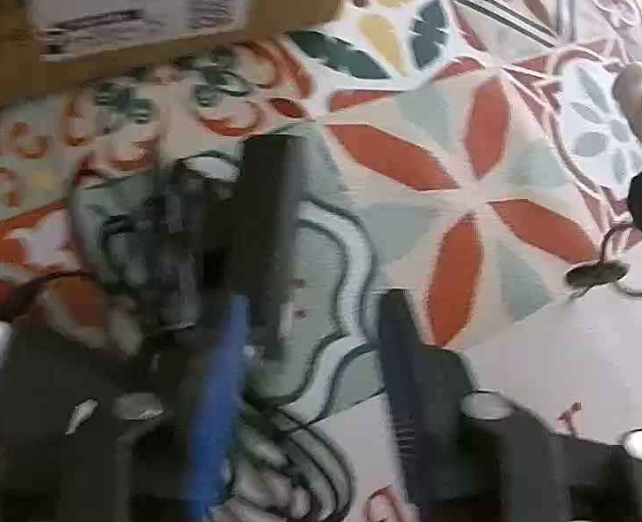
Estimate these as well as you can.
**Question:** I'd like the distance from the camera to the surface at (x=380, y=76). [millimetres] Tell me briefly.
**Answer:** 209 mm, roughly.

**Question:** I'm trying to tell which is farther from the camera, the surface at (x=315, y=249) or the surface at (x=175, y=290). Answer in a sentence.
**Answer:** The surface at (x=315, y=249), it's more distant.

**Question:** Find the depth of the surface at (x=87, y=163). [millimetres] Tell me briefly.
**Answer:** 179 mm from the camera.

**Question:** Estimate how far from the lens the surface at (x=173, y=118) is. [millimetres] Answer in a sentence.
**Answer:** That's 190 mm.

